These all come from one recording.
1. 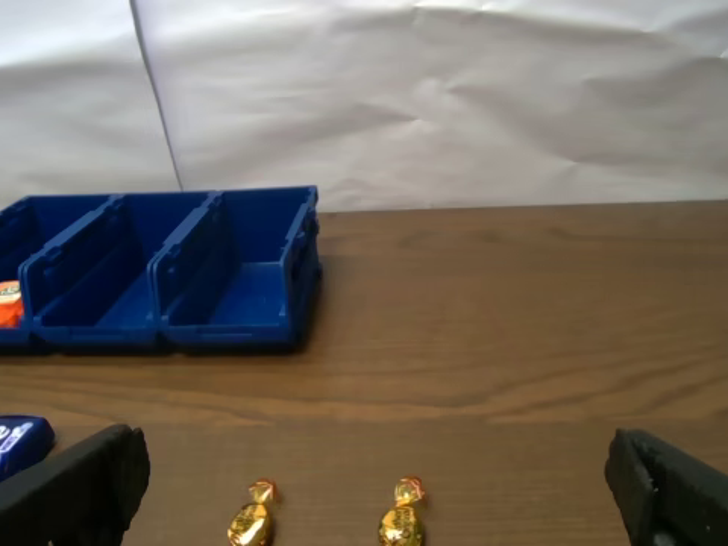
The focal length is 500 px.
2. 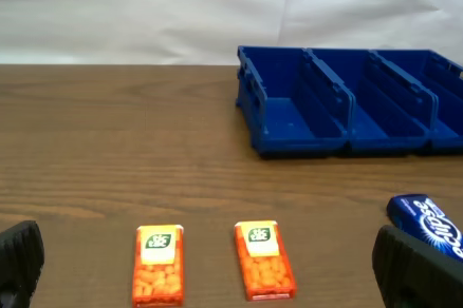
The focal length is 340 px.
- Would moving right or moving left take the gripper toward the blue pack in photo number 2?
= right
